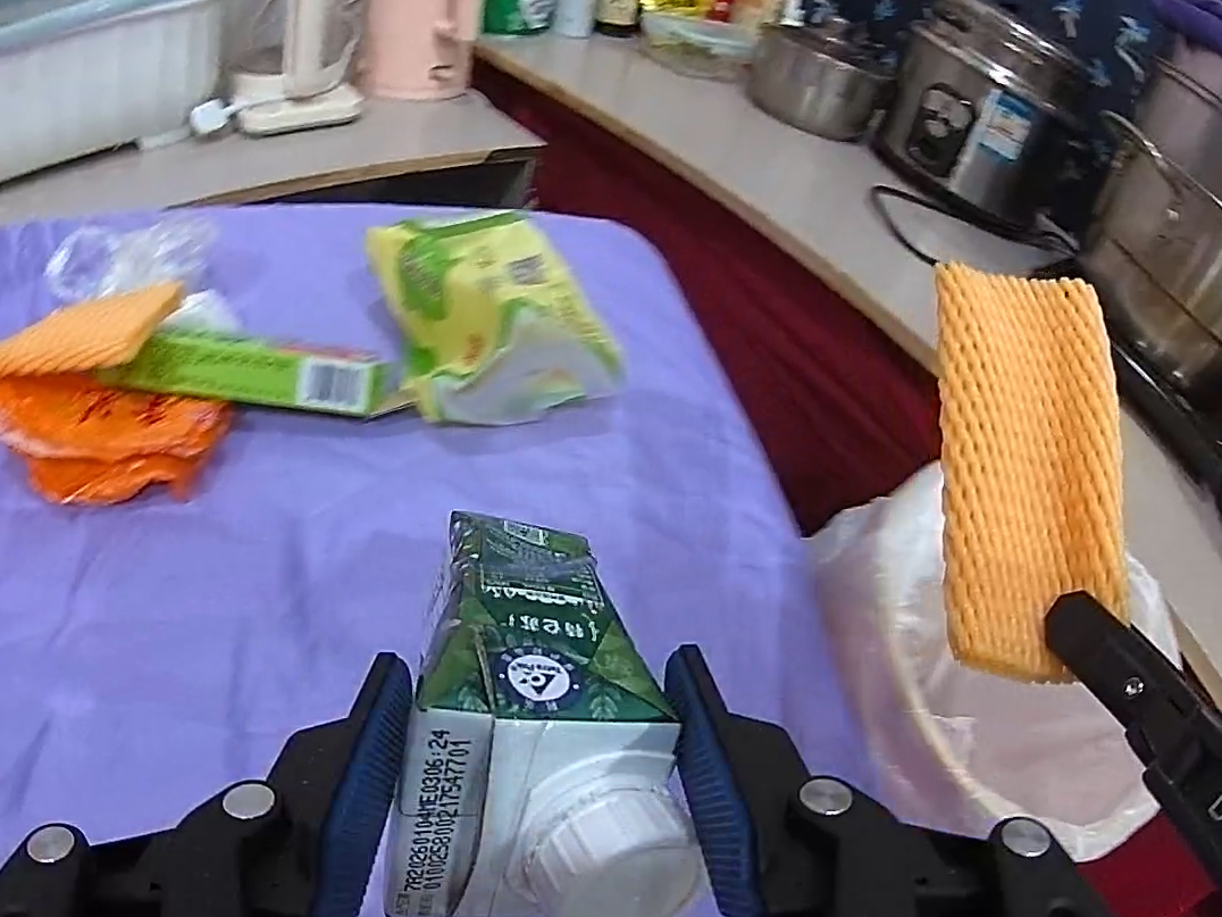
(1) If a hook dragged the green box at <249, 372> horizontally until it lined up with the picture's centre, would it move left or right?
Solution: right
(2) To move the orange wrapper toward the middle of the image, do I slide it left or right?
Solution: right
